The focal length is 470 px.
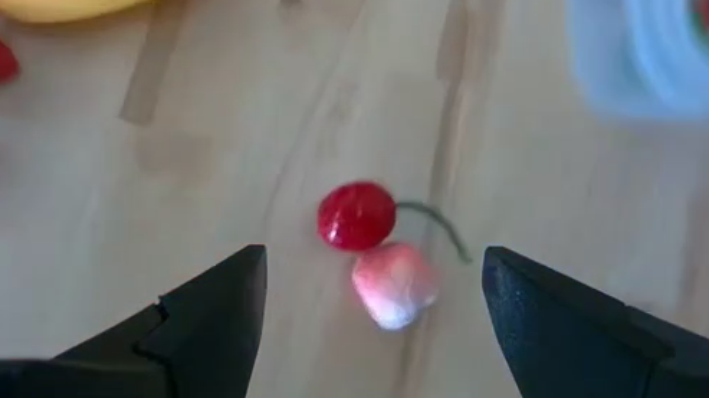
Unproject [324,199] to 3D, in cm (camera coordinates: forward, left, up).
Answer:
(16.9, 1.1, 0.0)

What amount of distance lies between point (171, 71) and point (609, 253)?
0.178 m

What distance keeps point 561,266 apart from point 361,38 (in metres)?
0.115

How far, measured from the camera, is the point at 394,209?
15.7cm

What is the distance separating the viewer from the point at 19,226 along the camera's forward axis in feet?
0.503

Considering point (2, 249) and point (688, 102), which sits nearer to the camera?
point (688, 102)

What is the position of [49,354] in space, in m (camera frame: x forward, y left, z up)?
(0.151, 0.101, -0.052)

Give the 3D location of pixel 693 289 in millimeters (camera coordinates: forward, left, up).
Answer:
(185, -131, -35)

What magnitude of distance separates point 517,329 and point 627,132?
0.134 metres

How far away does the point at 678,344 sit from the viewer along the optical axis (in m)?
0.064

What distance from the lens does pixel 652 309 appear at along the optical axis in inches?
7.14

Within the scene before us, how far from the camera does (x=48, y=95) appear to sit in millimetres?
160

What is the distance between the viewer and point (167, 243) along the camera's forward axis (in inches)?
6.29

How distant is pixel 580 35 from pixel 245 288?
0.176 metres

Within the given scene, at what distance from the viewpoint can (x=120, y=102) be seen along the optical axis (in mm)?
163

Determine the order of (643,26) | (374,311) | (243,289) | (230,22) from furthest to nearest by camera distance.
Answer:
1. (230,22)
2. (374,311)
3. (643,26)
4. (243,289)

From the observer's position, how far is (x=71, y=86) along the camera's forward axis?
161 mm

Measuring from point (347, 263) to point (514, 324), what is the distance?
0.082m

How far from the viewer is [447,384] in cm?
16.8

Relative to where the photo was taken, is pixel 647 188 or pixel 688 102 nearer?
pixel 688 102

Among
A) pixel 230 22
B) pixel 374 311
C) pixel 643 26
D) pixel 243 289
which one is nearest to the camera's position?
pixel 243 289

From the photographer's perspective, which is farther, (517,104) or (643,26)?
(517,104)
